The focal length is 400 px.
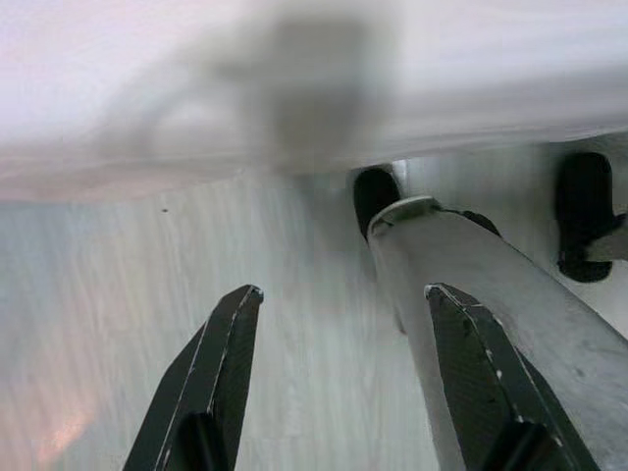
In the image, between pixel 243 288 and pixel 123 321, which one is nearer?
pixel 243 288

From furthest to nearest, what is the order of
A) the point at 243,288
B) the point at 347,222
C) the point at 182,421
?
the point at 347,222
the point at 243,288
the point at 182,421

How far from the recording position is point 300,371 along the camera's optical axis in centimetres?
66.6

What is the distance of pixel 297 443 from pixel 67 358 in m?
0.423

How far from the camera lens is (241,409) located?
0.283 feet

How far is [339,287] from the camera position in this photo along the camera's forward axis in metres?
0.636

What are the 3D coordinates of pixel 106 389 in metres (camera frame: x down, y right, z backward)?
(0.269, -0.362, -0.687)

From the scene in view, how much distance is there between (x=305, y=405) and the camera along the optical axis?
0.674 metres

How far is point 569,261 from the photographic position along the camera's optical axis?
0.571 metres

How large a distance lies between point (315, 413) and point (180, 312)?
0.285 metres

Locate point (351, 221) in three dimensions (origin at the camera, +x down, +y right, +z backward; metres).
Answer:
(-0.020, 0.056, -0.618)

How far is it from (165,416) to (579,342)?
0.118 meters

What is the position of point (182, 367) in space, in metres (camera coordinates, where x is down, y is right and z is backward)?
(0.025, -0.025, -0.073)

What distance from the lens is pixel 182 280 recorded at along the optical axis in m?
0.643

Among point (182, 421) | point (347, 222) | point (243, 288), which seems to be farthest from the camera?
point (347, 222)

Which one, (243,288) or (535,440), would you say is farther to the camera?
(243,288)

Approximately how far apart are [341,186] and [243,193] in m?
0.151

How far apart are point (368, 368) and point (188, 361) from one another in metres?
0.629

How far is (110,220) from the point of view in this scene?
63.2 cm

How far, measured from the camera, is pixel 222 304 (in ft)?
0.307

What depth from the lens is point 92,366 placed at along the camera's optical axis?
0.681m

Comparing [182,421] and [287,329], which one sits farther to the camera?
[287,329]

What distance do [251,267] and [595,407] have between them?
55.9cm
